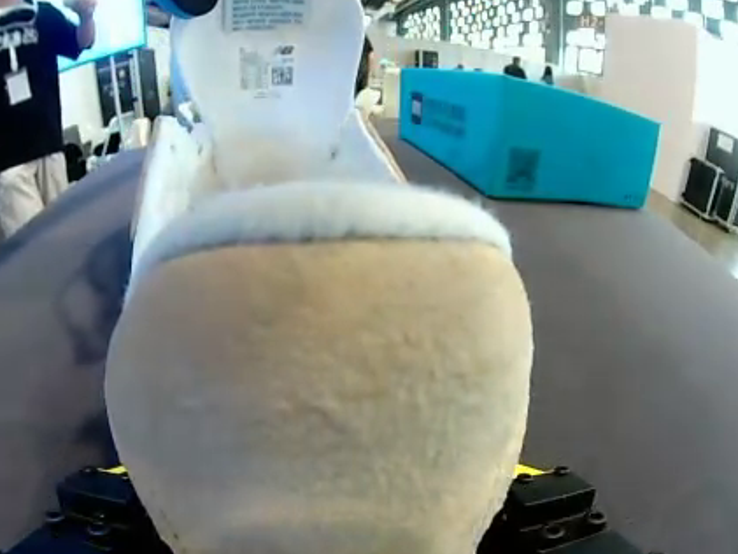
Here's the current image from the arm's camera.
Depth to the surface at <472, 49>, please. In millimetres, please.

It's about 4928 millimetres away.

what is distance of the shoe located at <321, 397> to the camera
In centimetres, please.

Depth: 4.2 centimetres.

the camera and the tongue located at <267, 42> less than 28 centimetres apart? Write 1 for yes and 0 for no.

1

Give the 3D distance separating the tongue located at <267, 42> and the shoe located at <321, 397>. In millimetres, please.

Roughly 144 millimetres.

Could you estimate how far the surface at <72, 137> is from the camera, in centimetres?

Estimated at 253.4 centimetres.

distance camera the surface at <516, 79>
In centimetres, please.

32.5 centimetres or so.

